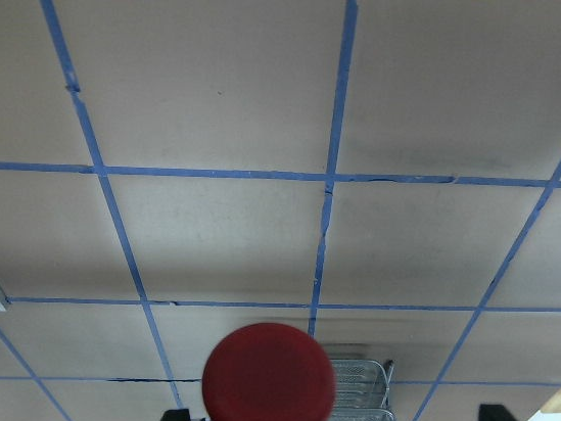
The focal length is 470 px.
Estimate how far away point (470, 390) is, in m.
0.880
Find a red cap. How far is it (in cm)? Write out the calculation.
Location: (269, 385)
Edges: (202, 386), (334, 386)
Span in pixels = 334 - 202 = 132 px
True span ≈ 3.7 cm
Depth = focal length * true span / span in pixels = 470 * 3.7 / 132 = 13.2 cm
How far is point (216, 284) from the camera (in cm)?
63.7
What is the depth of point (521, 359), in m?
0.793
